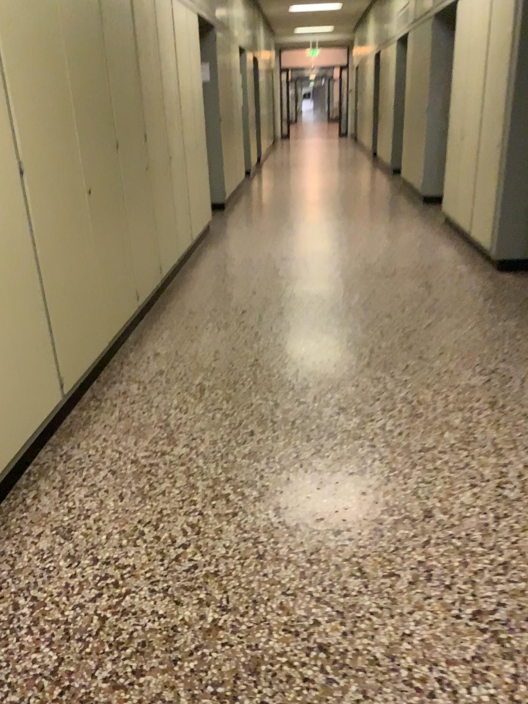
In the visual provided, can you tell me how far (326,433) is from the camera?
2644 millimetres

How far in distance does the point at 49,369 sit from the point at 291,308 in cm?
206

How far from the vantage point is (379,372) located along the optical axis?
3211 mm

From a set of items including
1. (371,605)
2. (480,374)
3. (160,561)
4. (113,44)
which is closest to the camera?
(371,605)

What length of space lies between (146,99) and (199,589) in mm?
3462

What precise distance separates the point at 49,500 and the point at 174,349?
59.2 inches

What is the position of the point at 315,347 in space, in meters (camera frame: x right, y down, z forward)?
(0.31, -0.03, 3.58)

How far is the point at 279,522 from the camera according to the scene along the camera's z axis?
209 cm

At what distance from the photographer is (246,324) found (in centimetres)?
396

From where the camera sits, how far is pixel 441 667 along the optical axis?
5.04 ft

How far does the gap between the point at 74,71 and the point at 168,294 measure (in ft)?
6.58

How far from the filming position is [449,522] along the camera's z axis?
80.7 inches

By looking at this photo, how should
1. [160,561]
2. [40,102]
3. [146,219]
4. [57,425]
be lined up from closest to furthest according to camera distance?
[160,561], [40,102], [57,425], [146,219]

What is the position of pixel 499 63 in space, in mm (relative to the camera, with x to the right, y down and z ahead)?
(1771, -2169, 4441)

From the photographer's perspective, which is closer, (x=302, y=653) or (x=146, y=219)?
(x=302, y=653)

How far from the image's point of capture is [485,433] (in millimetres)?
2567

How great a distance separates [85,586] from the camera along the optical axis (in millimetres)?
1834

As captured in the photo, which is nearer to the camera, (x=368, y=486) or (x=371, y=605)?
(x=371, y=605)

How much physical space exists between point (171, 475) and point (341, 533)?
0.74 metres

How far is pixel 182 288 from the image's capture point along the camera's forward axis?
4.73m

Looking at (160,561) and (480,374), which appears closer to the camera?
(160,561)

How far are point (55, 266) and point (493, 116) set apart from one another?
3651mm

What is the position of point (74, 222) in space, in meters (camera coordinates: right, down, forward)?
(-0.90, -0.62, 2.81)
